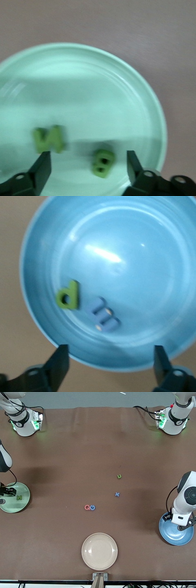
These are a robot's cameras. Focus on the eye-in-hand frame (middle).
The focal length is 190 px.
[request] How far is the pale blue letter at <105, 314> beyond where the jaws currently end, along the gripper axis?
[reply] 41mm.
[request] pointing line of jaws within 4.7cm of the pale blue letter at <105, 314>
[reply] Yes.
